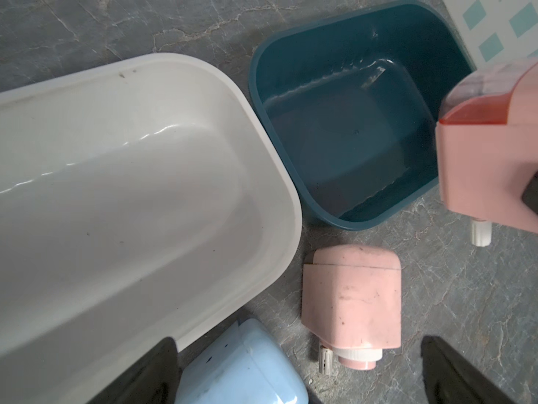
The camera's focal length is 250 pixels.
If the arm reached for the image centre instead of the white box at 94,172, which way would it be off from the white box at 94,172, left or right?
Right
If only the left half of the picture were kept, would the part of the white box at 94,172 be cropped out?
No
